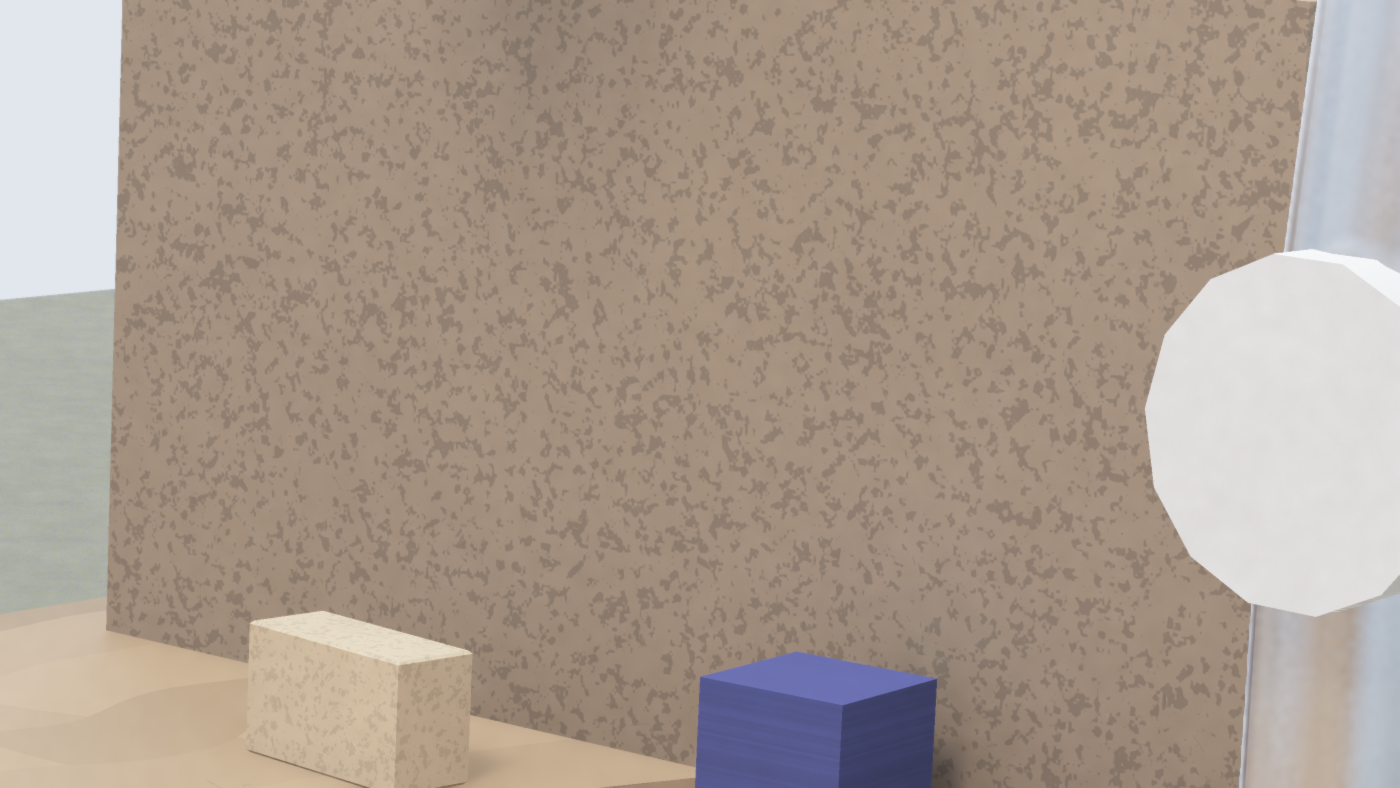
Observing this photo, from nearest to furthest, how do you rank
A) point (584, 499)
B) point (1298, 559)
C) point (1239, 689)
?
point (1298, 559) → point (1239, 689) → point (584, 499)

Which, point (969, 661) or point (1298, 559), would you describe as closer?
point (1298, 559)

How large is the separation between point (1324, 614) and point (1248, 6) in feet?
0.806

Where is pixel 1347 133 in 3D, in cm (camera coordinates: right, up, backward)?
(12.6, 5.1, -88.2)

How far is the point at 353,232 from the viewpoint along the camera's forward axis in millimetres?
1277

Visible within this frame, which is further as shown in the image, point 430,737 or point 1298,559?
point 430,737

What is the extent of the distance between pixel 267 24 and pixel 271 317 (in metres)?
0.084

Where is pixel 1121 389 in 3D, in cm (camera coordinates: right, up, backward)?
(10.5, 0.1, -112.1)

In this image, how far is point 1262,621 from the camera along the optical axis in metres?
0.911

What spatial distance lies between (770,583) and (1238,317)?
0.326 m

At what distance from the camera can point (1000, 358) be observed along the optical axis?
114.3 cm

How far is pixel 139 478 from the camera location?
52.75 inches

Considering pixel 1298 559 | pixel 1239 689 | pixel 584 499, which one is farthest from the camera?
pixel 584 499

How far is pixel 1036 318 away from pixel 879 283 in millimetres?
49

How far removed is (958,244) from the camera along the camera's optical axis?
1.148 meters

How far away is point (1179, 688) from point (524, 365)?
22.2 centimetres

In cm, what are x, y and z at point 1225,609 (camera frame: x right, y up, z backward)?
(12.9, -5.3, -110.9)

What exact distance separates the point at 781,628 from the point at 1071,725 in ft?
0.306

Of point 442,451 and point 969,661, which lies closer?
point 969,661

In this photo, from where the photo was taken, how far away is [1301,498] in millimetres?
883

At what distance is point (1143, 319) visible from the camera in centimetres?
111.5

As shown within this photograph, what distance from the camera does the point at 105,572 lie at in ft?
15.795

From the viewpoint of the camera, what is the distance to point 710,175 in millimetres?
1195
